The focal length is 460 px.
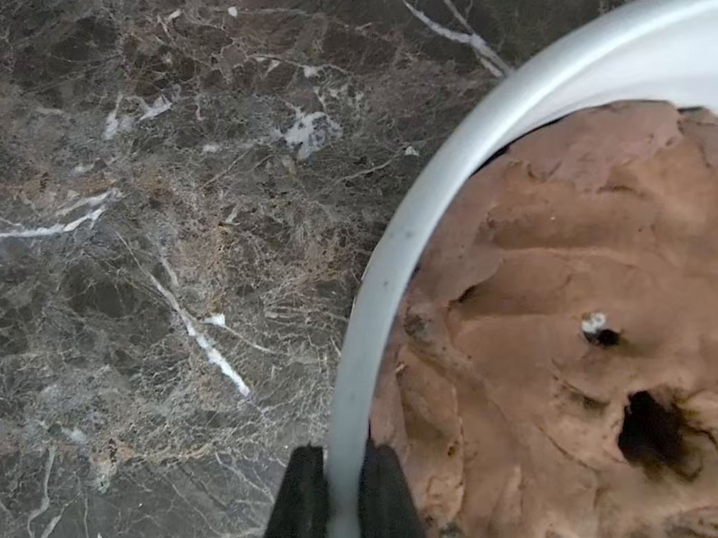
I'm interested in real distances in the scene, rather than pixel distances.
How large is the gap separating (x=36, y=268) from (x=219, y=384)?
0.126 metres

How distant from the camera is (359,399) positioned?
91 mm

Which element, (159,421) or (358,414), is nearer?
(358,414)

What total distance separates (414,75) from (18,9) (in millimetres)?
250

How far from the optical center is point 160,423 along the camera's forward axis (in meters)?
0.267

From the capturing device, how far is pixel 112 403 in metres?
0.267

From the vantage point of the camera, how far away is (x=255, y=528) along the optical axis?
0.265m

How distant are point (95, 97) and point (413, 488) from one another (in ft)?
0.869

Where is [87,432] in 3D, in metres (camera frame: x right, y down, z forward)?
(-0.152, 0.084, 0.268)

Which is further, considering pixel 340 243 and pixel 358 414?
pixel 340 243

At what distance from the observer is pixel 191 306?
0.265 meters

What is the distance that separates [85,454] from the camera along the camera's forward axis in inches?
10.56

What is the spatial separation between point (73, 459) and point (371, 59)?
0.271m

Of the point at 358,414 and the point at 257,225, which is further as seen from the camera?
the point at 257,225

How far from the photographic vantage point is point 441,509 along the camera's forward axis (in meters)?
0.140

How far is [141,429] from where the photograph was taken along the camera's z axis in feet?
0.876

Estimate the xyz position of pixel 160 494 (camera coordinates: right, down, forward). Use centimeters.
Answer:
(-10.9, 11.3, 26.7)

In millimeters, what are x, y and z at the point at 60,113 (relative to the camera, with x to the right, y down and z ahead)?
(-181, -89, 266)

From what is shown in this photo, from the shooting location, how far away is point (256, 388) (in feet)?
0.868

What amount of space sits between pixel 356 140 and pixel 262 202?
0.209 ft

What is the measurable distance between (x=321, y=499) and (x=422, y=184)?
0.056 metres
